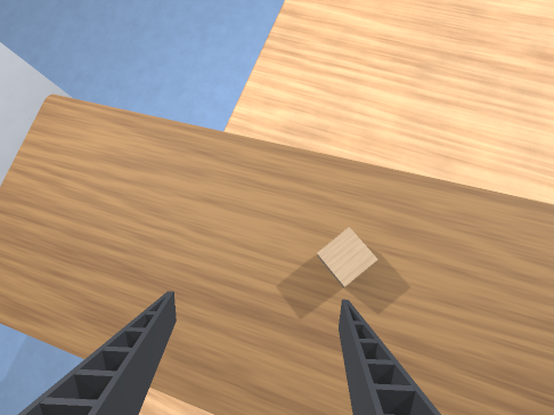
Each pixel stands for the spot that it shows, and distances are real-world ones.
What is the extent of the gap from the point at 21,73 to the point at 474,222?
1.452 m

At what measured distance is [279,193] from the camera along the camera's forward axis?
12.44 inches

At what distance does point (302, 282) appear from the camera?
0.292 metres

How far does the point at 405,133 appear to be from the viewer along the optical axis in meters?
0.312

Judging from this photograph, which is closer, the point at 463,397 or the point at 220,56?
the point at 463,397

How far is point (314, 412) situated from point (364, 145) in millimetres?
231

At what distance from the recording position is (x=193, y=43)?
1.532 meters

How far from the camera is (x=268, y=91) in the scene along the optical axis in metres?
0.347

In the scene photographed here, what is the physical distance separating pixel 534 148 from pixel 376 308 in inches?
7.70

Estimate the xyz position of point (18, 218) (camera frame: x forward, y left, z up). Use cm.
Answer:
(35.4, 27.1, -1.1)

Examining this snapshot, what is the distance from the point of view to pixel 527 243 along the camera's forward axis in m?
0.271

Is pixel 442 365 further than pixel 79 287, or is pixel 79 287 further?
pixel 79 287

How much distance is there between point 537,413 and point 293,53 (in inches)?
14.68

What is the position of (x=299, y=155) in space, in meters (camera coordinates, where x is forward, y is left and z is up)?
(0.323, -0.022, 0.050)

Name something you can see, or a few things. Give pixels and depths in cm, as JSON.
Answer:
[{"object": "cube", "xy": [347, 257], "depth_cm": 25.9}]

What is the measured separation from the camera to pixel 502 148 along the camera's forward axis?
294mm

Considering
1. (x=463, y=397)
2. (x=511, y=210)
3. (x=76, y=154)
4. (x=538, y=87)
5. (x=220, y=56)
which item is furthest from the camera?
(x=220, y=56)

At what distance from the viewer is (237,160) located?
1.088ft
